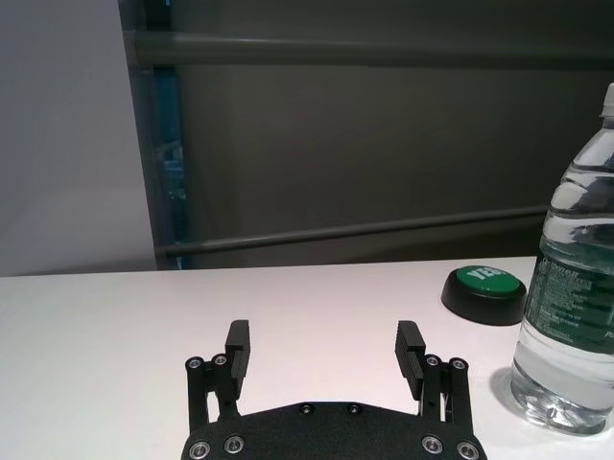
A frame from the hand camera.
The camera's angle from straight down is 72°.
